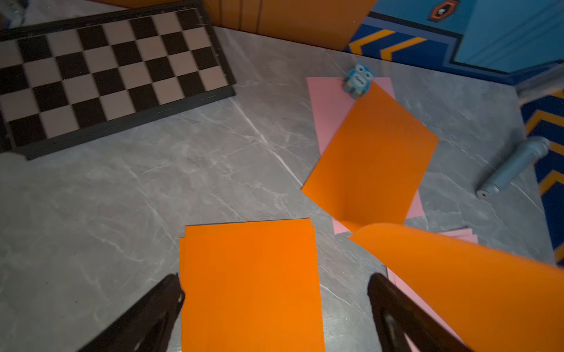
If the owl eraser slid a bit leftward in the camera's view, would the room between it and the gripper become smaller or larger? -> Smaller.
With the gripper at the image centre, which of its sides is less likely to bump the chessboard located at <112, 76>, left or right? -> Right.
Would you need to add to the chessboard located at <112, 76>'s x-coordinate to reach the centre's x? -> Yes.
